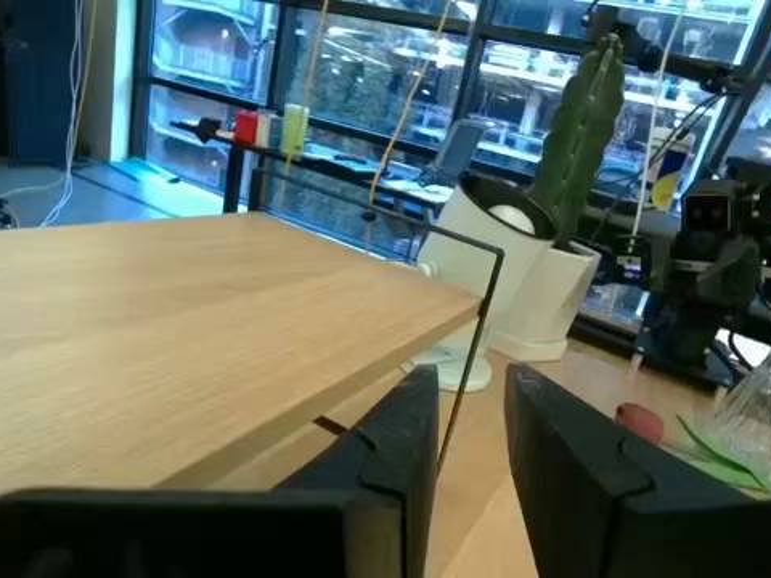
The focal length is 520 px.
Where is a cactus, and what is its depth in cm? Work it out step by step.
Pixel: (579, 137)
Endpoints: (552, 128), (604, 148)
Size in pixels = sqrt((604 - 552)^2 + (148 - 128)^2) = 56 px
True size: about 6.5 cm
Distance = focal length * true size / size in pixels = 520 * 6.5 / 56 = 60.4 cm
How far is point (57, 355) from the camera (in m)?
0.168
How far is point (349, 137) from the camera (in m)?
3.617
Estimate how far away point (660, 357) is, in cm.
70.5
